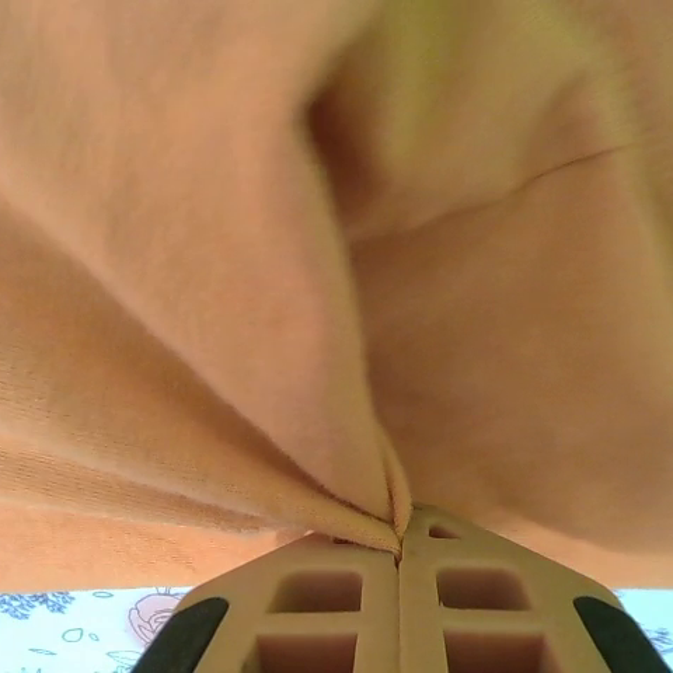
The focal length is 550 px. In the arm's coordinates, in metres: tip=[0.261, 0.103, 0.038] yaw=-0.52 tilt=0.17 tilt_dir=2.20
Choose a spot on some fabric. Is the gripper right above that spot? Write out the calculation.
Fabric: at (317, 265)
Going straight down, the gripper lands at: (408, 494)
Error right in the image ≈ -0.012 m
Error up in the image ≈ 0.046 m
Image right, in the arm's axes = (cos(yaw), sin(yaw)) = (cos(-0.52), sin(-0.52)) = (0.868, -0.497)
Image up, in the arm's axes = (-sin(yaw), cos(yaw)) = (0.497, 0.868)
Move = error right * image right + error up * image up = -0.012 * (0.868, -0.497) + 0.046 * (0.497, 0.868) = (0.012, 0.046) m
New position = tip + move = (0.261, 0.103) + (0.012, 0.046) = (0.273, 0.149) m
Distance to move = sqrt(0.012^2 + 0.046^2) = 0.048 m
Lined up (within 0.02 m)? 0.048 >= 0.02, so no
